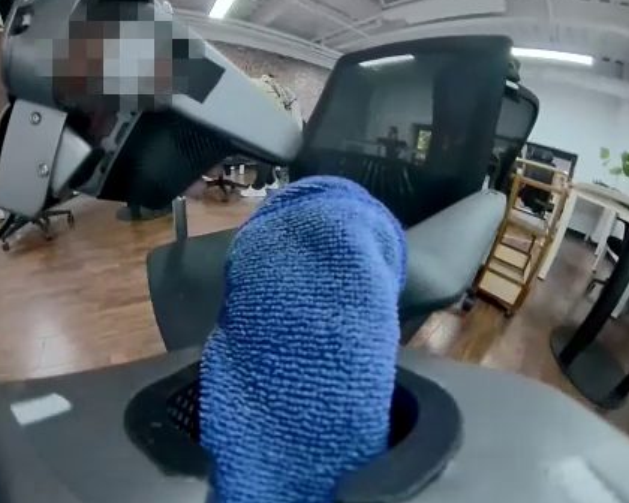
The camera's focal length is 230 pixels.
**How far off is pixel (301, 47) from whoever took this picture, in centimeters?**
Approximately 324 cm.

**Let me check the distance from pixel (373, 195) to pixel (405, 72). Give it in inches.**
Looks like 12 in.

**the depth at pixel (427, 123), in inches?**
It's about 15 in away.

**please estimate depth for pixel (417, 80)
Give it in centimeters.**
The depth is 39 cm.

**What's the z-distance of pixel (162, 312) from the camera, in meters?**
About 0.31 m from the camera.

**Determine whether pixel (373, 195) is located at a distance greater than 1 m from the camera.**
No.

